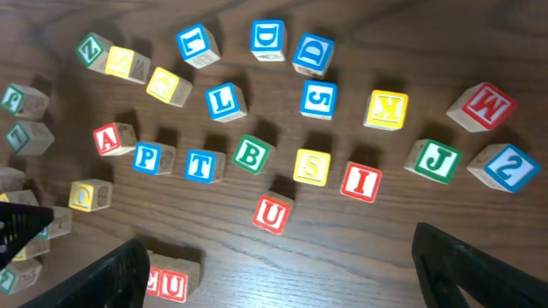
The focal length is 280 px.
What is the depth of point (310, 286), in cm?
28.5
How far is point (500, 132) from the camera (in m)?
0.249
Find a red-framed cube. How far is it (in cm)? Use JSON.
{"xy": [362, 175], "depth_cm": 24.6}
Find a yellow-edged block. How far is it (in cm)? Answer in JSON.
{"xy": [387, 109], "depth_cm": 24.1}
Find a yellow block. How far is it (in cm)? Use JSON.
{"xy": [312, 161], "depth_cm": 25.5}
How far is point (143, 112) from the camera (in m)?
0.326
